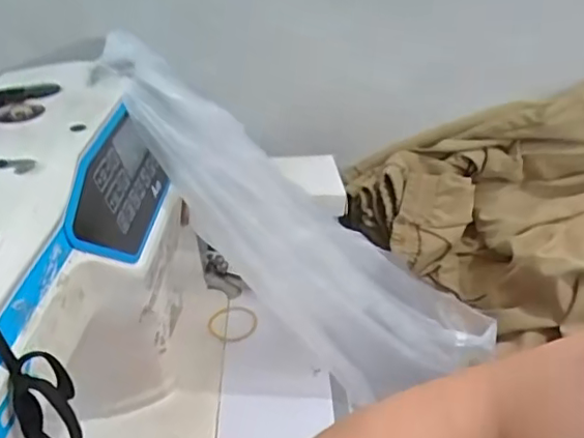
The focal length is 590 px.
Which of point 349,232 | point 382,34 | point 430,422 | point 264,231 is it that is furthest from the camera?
point 382,34

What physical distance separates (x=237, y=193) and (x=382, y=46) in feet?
1.22

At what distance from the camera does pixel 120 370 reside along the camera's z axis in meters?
0.43

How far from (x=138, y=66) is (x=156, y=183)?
8.0cm

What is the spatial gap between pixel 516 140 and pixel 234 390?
1.576ft

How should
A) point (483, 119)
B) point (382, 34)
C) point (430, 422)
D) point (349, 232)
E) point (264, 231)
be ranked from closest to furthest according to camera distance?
point (430, 422), point (264, 231), point (349, 232), point (382, 34), point (483, 119)

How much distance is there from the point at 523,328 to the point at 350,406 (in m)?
0.28

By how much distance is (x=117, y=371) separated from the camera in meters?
0.43

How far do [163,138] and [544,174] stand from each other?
21.43 inches

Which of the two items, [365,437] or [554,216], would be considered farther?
[554,216]

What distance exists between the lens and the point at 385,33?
2.153 feet

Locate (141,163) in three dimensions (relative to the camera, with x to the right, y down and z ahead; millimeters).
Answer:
(-94, -35, 370)

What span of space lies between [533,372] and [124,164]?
249 mm

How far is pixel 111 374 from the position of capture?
426 mm

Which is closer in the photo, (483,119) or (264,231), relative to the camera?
(264,231)

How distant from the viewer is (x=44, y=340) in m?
0.25

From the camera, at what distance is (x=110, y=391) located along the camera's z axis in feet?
1.40

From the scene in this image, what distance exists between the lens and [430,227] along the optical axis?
712 millimetres

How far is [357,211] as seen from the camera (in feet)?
2.36

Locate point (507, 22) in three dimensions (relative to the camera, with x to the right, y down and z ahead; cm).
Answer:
(20.8, -19.0, 57.9)

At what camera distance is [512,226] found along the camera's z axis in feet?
2.31

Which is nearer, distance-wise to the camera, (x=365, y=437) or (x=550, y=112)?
(x=365, y=437)

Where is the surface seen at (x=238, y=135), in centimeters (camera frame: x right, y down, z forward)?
(-3.8, -6.0, 42.7)
